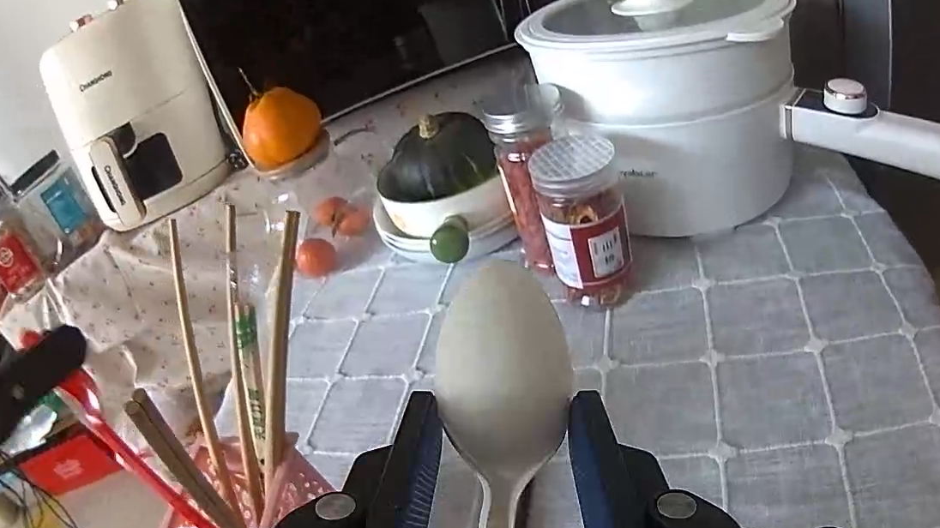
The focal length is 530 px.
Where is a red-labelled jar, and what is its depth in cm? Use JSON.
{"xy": [573, 174], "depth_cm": 32.3}
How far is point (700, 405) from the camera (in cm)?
30.1
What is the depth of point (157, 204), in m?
0.577
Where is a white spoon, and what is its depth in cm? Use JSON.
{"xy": [506, 382], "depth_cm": 12.3}
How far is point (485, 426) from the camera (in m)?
0.121
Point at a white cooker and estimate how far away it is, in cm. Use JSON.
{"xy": [668, 65], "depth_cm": 31.3}
